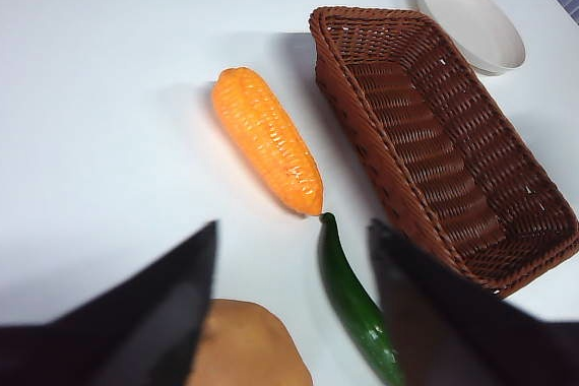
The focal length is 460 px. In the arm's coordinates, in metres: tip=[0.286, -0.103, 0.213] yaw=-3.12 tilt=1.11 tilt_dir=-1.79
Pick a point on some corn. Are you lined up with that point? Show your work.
Corn: at (253, 117)
Going straight down, the gripper lands at: (152, 384)
Error right in the image ~ 0.030 m
Error up in the image ~ 0.176 m
Image right, in the arm's axes = (cos(yaw), sin(yaw)) = (cos(-3.12), sin(-3.12)) = (-1.000, -0.022)
Image up, in the arm's axes = (-sin(yaw), cos(yaw)) = (0.022, -1.000)
Move = error right * image right + error up * image up = 0.030 * (-1.000, -0.022) + 0.176 * (0.022, -1.000) = (-0.026, -0.177) m
New position = tip + move = (0.286, -0.103) + (-0.026, -0.177) = (0.260, -0.280) m
Length of the move = sqrt((-0.026)**2 + (-0.177)**2) = 0.179 m
Lined up (within 0.02 m)? 0.179 >= 0.02, so no
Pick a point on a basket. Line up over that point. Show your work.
Basket: at (459, 182)
Going straight down, the gripper lands at: (152, 384)
Error right in the image ~ 0.259 m
Error up in the image ~ 0.201 m
Image right, in the arm's axes = (cos(yaw), sin(yaw)) = (cos(-3.12), sin(-3.12)) = (-1.000, -0.022)
Image up, in the arm's axes = (-sin(yaw), cos(yaw)) = (0.022, -1.000)
Move = error right * image right + error up * image up = 0.259 * (-1.000, -0.022) + 0.201 * (0.022, -1.000) = (-0.255, -0.207) m
New position = tip + move = (0.286, -0.103) + (-0.255, -0.207) = (0.031, -0.310) m
Length of the move = sqrt((-0.255)**2 + (-0.207)**2) = 0.328 m
Lined up before moving (within 0.02 m)? 0.328 >= 0.02, so no
